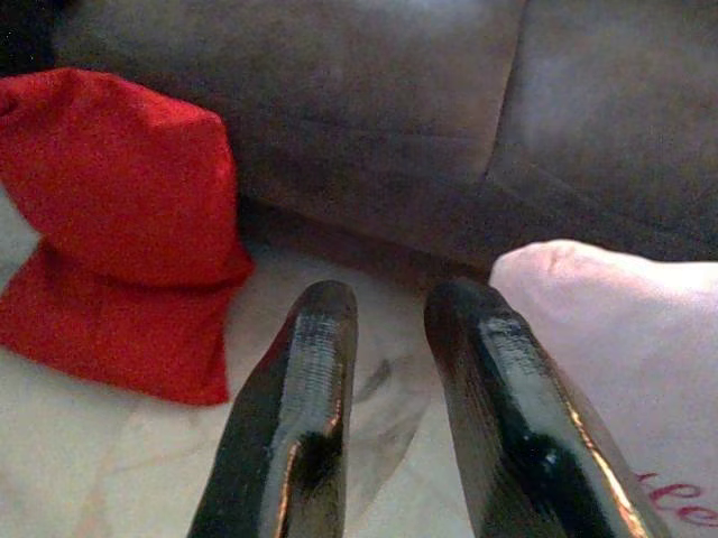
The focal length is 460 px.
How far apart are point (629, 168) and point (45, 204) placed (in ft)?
2.232

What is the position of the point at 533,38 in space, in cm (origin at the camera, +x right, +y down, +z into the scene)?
(20.9, -28.2, 54.0)

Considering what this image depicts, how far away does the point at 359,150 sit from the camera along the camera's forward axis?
20.29 inches

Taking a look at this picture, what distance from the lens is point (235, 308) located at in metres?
0.814

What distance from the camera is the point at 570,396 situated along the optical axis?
60mm

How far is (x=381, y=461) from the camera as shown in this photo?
2.355ft

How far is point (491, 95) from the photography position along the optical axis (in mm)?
502

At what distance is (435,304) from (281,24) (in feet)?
1.660

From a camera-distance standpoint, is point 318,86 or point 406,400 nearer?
point 318,86

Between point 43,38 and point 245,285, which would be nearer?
point 43,38

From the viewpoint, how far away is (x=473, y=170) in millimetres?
504

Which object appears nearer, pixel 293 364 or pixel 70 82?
pixel 293 364

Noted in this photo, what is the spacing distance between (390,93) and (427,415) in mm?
521

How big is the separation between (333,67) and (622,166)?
32.8cm

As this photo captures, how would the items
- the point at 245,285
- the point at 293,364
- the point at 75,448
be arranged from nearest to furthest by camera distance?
the point at 293,364 < the point at 75,448 < the point at 245,285

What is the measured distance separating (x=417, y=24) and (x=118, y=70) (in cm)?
34.9

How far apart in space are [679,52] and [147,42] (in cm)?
61.1

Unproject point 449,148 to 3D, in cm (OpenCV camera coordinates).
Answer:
(9.8, -13.6, 49.8)

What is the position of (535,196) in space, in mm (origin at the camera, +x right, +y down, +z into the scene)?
(196, -84, 503)

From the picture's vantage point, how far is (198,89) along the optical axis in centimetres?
51.2

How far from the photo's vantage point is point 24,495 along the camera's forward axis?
662 mm

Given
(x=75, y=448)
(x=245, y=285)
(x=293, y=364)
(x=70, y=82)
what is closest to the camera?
(x=293, y=364)

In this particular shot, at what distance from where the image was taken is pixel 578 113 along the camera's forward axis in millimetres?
490
